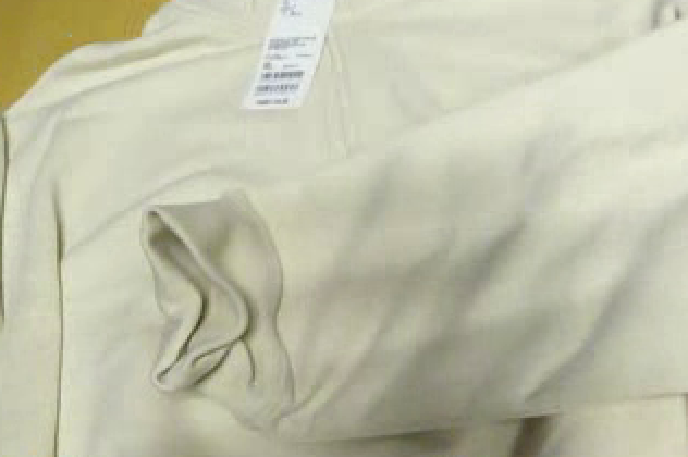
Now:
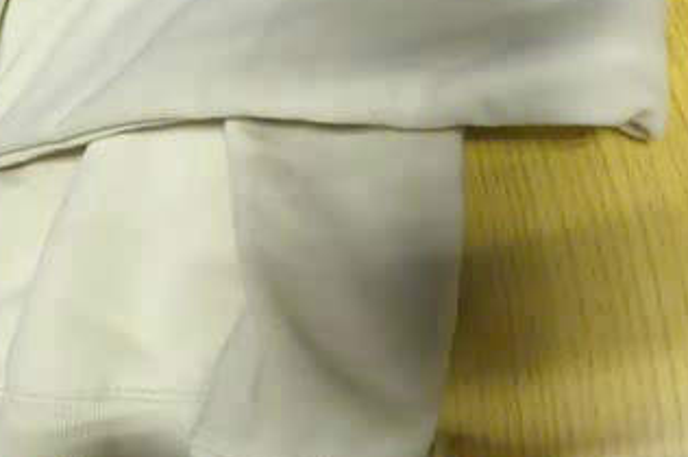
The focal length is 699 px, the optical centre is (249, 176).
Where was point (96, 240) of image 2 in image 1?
out of view
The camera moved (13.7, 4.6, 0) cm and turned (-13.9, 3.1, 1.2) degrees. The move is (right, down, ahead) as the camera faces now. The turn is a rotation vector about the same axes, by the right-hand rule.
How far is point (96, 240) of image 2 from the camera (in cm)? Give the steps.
In image 1: out of view, so can't triangulate
Depth by eye: about 20.2 cm
